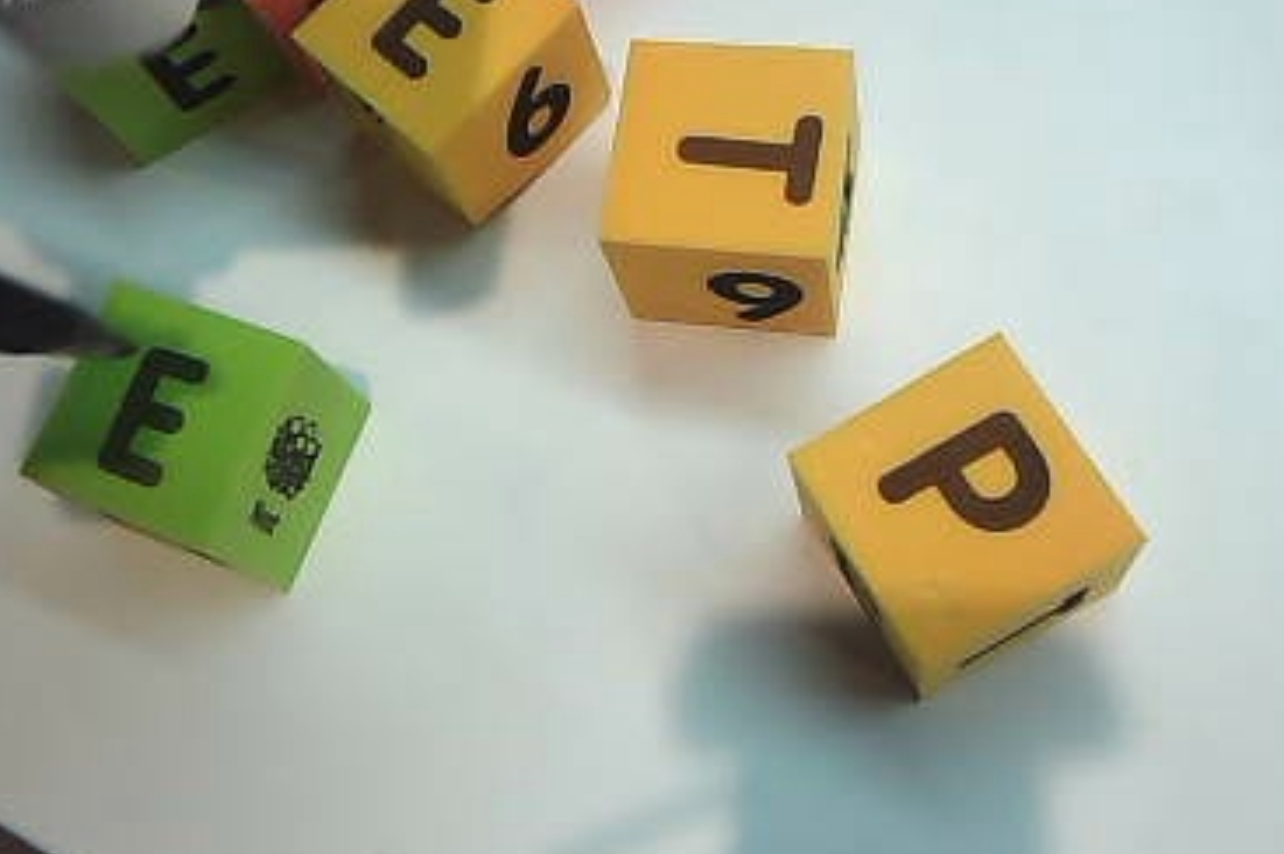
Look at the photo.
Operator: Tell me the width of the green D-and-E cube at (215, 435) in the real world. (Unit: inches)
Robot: 2.6
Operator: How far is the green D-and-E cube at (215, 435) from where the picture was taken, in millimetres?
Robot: 350
